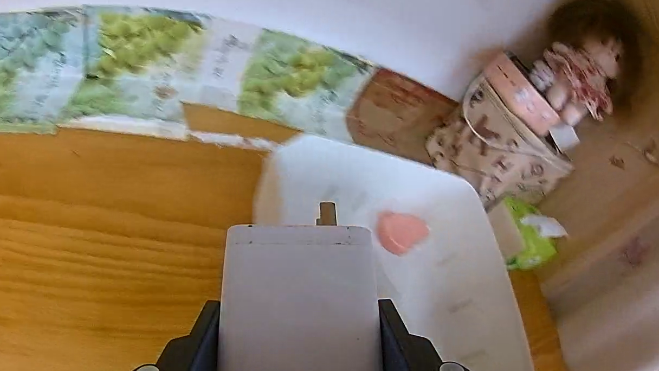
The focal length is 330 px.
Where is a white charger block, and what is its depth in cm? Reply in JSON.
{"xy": [299, 313], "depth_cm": 9.7}
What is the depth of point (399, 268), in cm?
35.8
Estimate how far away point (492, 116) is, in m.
0.38
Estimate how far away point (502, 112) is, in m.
0.37
